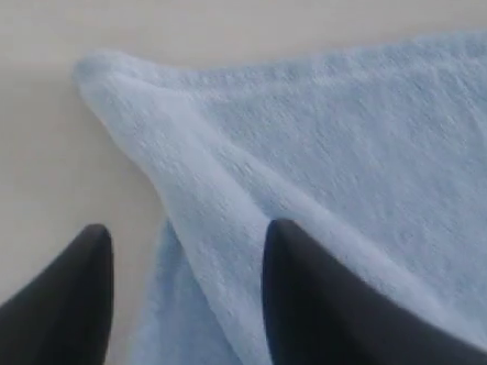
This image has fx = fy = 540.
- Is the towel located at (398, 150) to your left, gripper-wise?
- Nope.
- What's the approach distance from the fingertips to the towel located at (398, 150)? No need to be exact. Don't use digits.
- Nine inches.
